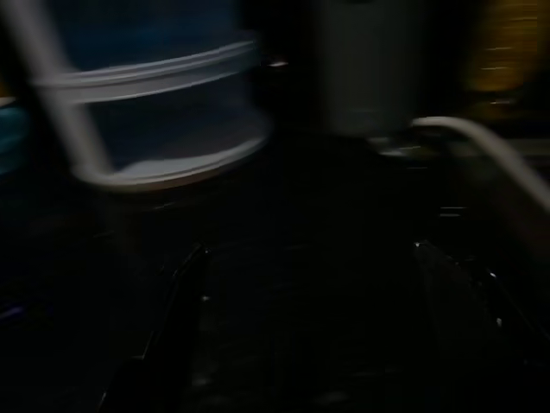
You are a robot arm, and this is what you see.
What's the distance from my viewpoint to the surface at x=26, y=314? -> Approximately 228 mm.
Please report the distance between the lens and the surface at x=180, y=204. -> 324 mm or so.
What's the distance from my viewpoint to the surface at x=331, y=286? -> Its depth is about 217 mm.
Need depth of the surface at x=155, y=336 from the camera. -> Around 73 mm.
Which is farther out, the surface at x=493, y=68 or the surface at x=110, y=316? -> The surface at x=493, y=68 is further.
